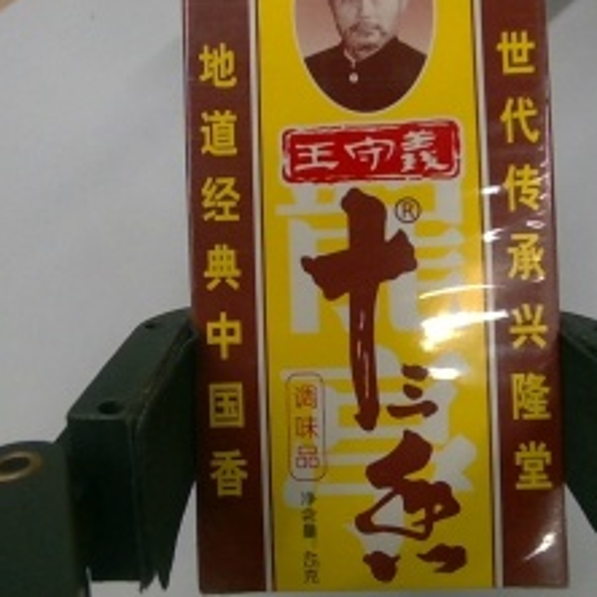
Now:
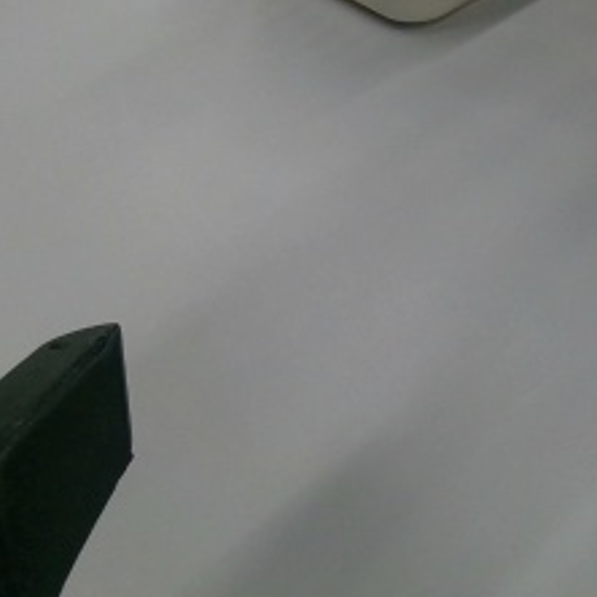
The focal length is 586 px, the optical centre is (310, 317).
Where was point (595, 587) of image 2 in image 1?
out of view
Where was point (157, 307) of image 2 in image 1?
hidden
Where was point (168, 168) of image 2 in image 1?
[159, 295]
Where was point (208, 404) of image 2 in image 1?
out of view
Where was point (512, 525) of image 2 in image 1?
out of view
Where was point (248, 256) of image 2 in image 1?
hidden
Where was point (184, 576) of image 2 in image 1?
out of view
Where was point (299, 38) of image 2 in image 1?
hidden
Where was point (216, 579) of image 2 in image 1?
out of view
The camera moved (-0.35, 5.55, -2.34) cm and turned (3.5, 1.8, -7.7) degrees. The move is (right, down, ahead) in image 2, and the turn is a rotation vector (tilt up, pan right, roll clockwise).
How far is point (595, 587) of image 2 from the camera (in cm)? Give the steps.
Match in image 1: out of view, so can't triangulate
Estimated depth ≈ 13.0 cm
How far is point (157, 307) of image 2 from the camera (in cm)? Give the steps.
Match in image 1: hidden, so can't triangulate
Estimated depth ≈ 19.0 cm
